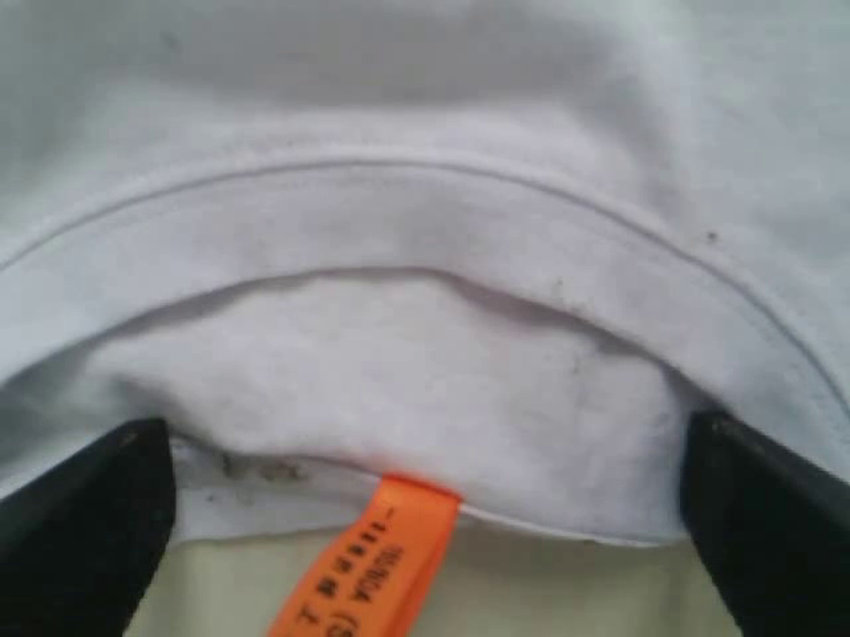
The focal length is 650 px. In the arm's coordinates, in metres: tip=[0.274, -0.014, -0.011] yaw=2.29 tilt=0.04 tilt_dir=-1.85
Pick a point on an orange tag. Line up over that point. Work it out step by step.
Orange tag: at (365, 564)
Going straight down, the gripper lands at: (431, 463)
Offset right in the image ≈ -0.009 m
Offset up in the image ≈ 0.000 m
Image right, in the arm's axes = (cos(yaw), sin(yaw)) = (cos(2.29), sin(2.29)) = (-0.659, 0.752)
Image up, in the arm's axes = (-sin(yaw), cos(yaw)) = (-0.752, -0.659)
Move = offset right × image right + offset up × image up = -0.009 × (-0.659, 0.752) + 0.000 × (-0.752, -0.659) = (0.006, -0.007) m
Target = tip + move = (0.274, -0.014) + (0.006, -0.007) = (0.280, -0.021) m
Distance to move = √(0.006² + (-0.007)²) = 0.009 m
Lined up already (within 0.02 m)? 0.009 < 0.02, so yes
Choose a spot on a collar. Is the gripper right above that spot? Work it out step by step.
Collar: at (400, 214)
Going straight down, the gripper lands at: (431, 463)
Offset right in the image ≈ -0.006 m
Offset up in the image ≈ 0.044 m
Image right, in the arm's axes = (cos(yaw), sin(yaw)) = (cos(2.29), sin(2.29)) = (-0.659, 0.752)
Image up, in the arm's axes = (-sin(yaw), cos(yaw)) = (-0.752, -0.659)
Move = offset right × image right + offset up × image up = -0.006 × (-0.659, 0.752) + 0.044 × (-0.752, -0.659) = (-0.029, -0.034) m
Target = tip + move = (0.274, -0.014) + (-0.029, -0.034) = (0.245, -0.048) m
Distance to move = √((-0.029)² + (-0.034)²) = 0.045 m
Lined up (within 0.02 m)? 0.045 ≥ 0.02, so no
